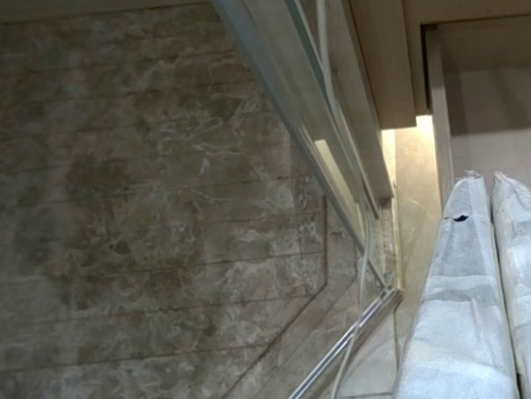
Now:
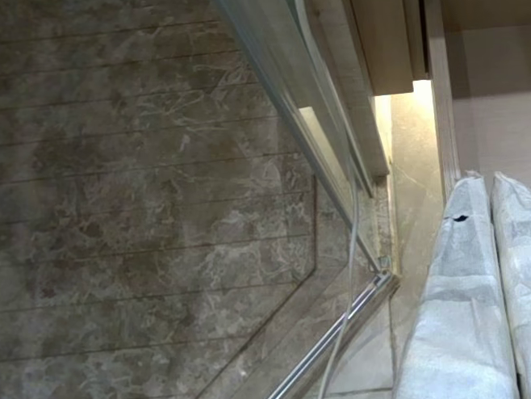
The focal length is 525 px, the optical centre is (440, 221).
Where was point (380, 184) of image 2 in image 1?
[385, 206]
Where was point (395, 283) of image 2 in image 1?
[399, 297]
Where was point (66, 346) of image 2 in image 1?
[99, 354]
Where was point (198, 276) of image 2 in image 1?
[219, 290]
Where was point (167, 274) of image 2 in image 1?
[190, 288]
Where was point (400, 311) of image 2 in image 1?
[404, 322]
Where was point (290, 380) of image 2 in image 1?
[304, 385]
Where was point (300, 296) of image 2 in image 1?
[313, 309]
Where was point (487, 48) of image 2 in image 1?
[482, 88]
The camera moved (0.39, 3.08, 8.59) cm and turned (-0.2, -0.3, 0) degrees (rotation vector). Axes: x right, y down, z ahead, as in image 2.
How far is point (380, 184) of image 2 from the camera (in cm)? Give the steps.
In image 1: (385, 206)
Lens distortion: small
Corrected for the turn = (385, 206) rotated by (0.2, 0.3, 0) degrees = (388, 204)
Shift in y = 204 - 184 = 20 px
Pixels from centre = 204 - 221 = -17 px
Depth = (focal length × move down - pixels from centre × move ahead) / shift = (525 × 3.08 - (-17) × 8.59) / 20 = (1617 - (-146.03)) / 20 = 1763.03 / 20 = 88.2 cm
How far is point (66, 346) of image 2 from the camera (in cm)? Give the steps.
In image 1: (99, 354)
Lens distortion: small
Corrected for the turn = (99, 354) rotated by (0.2, 0.3, 0) degrees = (103, 352)
Shift in x = 103 - 66 = 37 px
Pixels from centre = 103 - 440 = -337 px
Depth = (focal length × move right - pixels from centre × move ahead) / shift = (525 × 0.39 - (-337) × 8.59) / 37 = (204.75 - (-2894.83)) / 37 = 3099.58 / 37 = 83.8 cm
